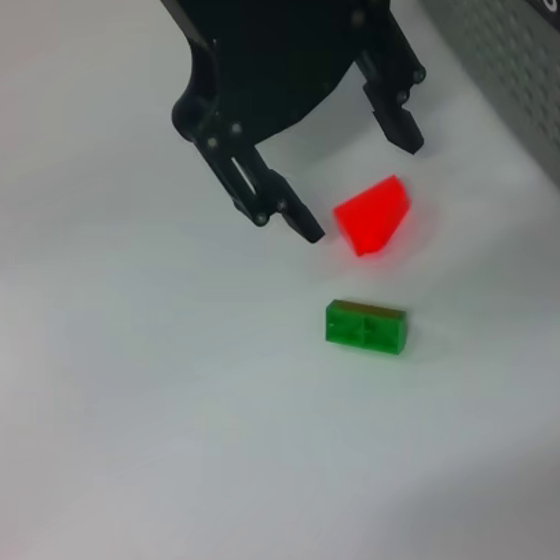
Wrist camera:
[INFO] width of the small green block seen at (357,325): 1.8 cm
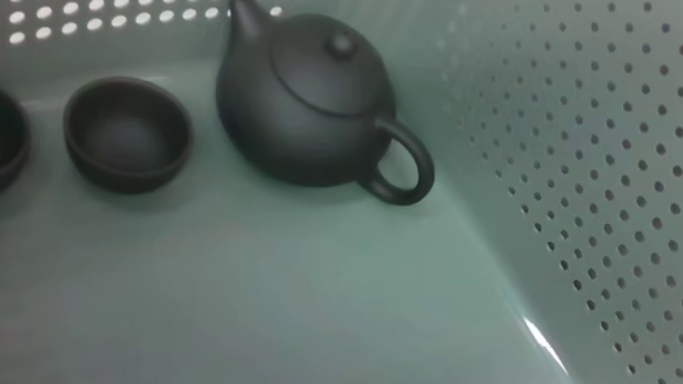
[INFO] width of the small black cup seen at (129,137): 5.0 cm
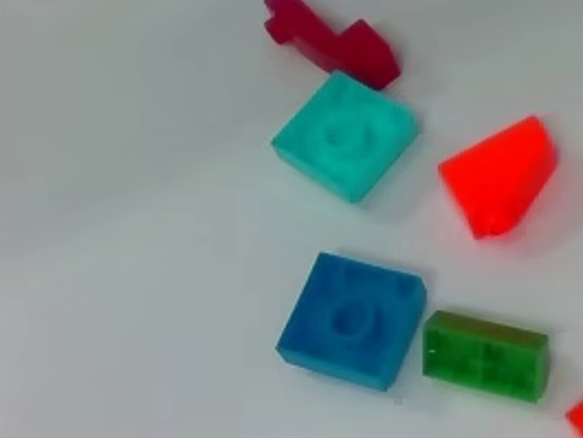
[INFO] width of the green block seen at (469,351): 1.7 cm
